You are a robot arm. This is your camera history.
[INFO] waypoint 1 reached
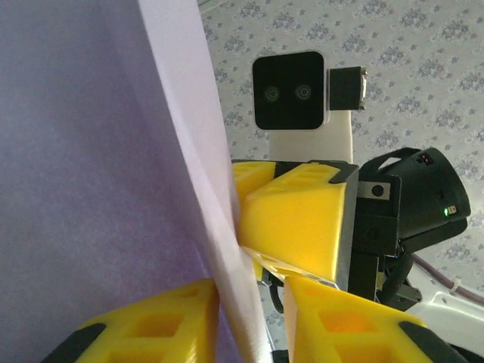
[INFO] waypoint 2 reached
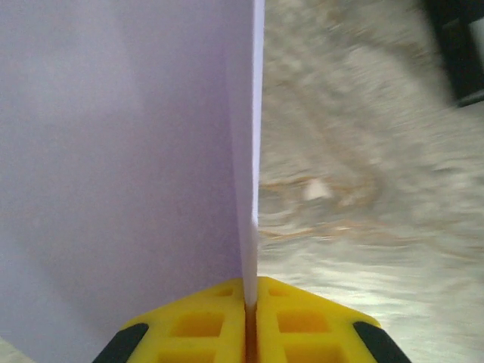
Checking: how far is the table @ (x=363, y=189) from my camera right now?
24.7 centimeters
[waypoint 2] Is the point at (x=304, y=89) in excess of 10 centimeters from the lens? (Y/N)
Y
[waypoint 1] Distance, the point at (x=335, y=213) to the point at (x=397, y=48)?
65.4 centimeters
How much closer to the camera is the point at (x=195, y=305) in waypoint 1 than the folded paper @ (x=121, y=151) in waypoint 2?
12.9 centimeters
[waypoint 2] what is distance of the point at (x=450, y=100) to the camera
26.4 centimeters
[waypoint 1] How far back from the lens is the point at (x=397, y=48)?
61.0 centimeters
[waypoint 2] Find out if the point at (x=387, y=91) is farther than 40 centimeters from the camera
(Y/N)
N
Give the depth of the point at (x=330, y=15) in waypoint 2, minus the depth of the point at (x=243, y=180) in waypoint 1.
13.9 centimeters
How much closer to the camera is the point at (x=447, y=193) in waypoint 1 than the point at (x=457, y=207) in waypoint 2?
6.0 centimeters
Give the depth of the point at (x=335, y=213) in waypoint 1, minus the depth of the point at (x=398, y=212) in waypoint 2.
-15.3 centimeters
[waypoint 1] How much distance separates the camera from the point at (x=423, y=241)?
22.9 centimeters
